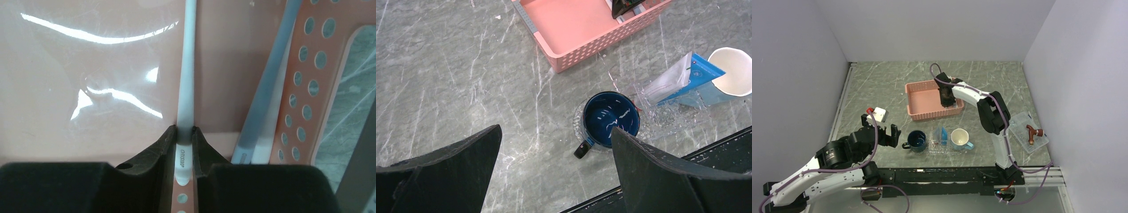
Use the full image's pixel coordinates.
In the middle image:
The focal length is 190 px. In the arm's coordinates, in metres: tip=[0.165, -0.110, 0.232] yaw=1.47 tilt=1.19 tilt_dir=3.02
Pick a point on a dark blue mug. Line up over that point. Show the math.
Dark blue mug: at (611, 116)
Going straight down, the gripper lands at: (552, 152)
Offset right in the picture ~ 0.113 m
Offset up in the picture ~ 0.068 m
Picture right, in the arm's axes = (cos(yaw), sin(yaw)) = (cos(1.47), sin(1.47)) = (0.101, 0.995)
Picture up, in the arm's axes = (-sin(yaw), cos(yaw)) = (-0.995, 0.101)
Move = offset right * picture right + offset up * picture up = 0.113 * (0.101, 0.995) + 0.068 * (-0.995, 0.101) = (-0.056, 0.119) m
Goal = tip + move = (0.165, -0.110) + (-0.056, 0.119) = (0.109, 0.009) m
Length of the move = sqrt((-0.056)**2 + 0.119**2) = 0.132 m
Lined up before the move (within 0.02 m)? 0.132 >= 0.02, so no
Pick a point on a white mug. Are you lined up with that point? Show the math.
White mug: at (736, 71)
Going straight down, the gripper lands at: (552, 152)
Offset right in the picture ~ 0.307 m
Offset up in the picture ~ 0.131 m
Picture right, in the arm's axes = (cos(yaw), sin(yaw)) = (cos(1.47), sin(1.47)) = (0.101, 0.995)
Picture up, in the arm's axes = (-sin(yaw), cos(yaw)) = (-0.995, 0.101)
Move = offset right * picture right + offset up * picture up = 0.307 * (0.101, 0.995) + 0.131 * (-0.995, 0.101) = (-0.099, 0.319) m
Goal = tip + move = (0.165, -0.110) + (-0.099, 0.319) = (0.066, 0.209) m
Length of the move = sqrt((-0.099)**2 + 0.319**2) = 0.334 m
Lined up (within 0.02 m)? 0.334 >= 0.02, so no
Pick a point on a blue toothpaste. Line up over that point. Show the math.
Blue toothpaste: at (706, 73)
Going straight down, the gripper lands at: (552, 152)
Offset right in the picture ~ 0.205 m
Offset up in the picture ~ 0.096 m
Picture right, in the arm's axes = (cos(yaw), sin(yaw)) = (cos(1.47), sin(1.47)) = (0.101, 0.995)
Picture up, in the arm's axes = (-sin(yaw), cos(yaw)) = (-0.995, 0.101)
Move = offset right * picture right + offset up * picture up = 0.205 * (0.101, 0.995) + 0.096 * (-0.995, 0.101) = (-0.075, 0.214) m
Goal = tip + move = (0.165, -0.110) + (-0.075, 0.214) = (0.090, 0.104) m
Length of the move = sqrt((-0.075)**2 + 0.214**2) = 0.227 m
Lined up before the move (within 0.02 m)? 0.227 >= 0.02, so no
